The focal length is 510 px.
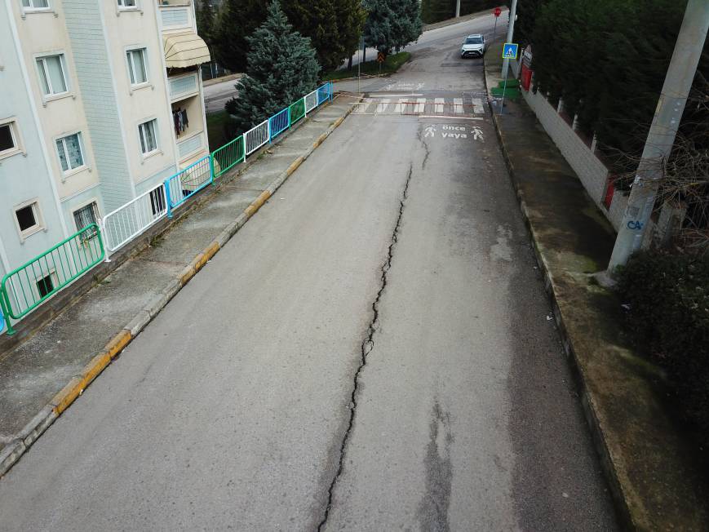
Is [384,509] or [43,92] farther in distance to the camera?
[43,92]

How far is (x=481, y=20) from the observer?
6033 cm

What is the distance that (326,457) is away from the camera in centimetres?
591

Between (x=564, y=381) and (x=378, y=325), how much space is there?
2.89 m

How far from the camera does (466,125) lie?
21434mm

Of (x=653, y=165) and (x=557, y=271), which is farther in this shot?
(x=557, y=271)

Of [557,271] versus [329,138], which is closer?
[557,271]

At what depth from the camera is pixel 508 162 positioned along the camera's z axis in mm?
16028

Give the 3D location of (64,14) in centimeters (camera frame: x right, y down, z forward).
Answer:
(-893, -774, 1562)

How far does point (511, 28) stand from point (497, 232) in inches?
756

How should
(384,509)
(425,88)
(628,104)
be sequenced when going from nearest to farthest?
(384,509) → (628,104) → (425,88)

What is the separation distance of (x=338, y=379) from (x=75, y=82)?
14870 millimetres

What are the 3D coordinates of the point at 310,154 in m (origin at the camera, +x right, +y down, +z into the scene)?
(-1.51, -3.82, 17.44)

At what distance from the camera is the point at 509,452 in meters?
5.96

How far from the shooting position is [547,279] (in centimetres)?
940

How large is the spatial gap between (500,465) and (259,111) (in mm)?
21116

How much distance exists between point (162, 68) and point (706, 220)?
18.5 metres

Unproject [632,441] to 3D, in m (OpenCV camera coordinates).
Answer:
(3.19, 2.01, 5.82)

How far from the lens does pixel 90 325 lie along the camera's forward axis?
8.01 metres

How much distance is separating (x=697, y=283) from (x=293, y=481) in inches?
223

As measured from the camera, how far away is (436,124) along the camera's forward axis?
21.5m

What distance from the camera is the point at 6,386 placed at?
6703 mm

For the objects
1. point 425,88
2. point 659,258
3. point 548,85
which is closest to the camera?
point 659,258
